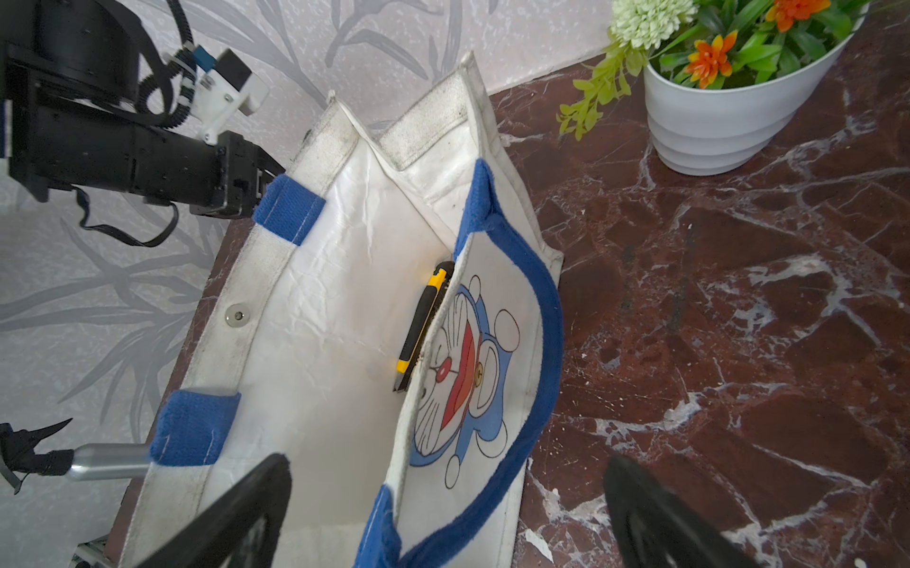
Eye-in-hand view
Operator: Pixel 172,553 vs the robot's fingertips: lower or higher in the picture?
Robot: Lower
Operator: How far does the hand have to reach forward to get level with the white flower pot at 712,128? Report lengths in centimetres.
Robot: Approximately 23.4 centimetres
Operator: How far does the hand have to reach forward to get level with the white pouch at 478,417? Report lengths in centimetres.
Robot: Approximately 14.4 centimetres
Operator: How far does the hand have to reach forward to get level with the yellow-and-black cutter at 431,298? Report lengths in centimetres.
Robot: Approximately 26.8 centimetres
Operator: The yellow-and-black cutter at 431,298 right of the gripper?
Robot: No
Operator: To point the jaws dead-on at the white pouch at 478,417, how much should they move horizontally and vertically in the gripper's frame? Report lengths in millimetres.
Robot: Right by 29 millimetres and down by 136 millimetres
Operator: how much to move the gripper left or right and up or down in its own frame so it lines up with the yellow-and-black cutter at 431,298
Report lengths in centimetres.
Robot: Left by 1.8 centimetres and down by 9.3 centimetres
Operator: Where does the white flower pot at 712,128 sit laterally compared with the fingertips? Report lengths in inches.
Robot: Right by 8.8 inches
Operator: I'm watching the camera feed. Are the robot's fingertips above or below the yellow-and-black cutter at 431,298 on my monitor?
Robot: Below
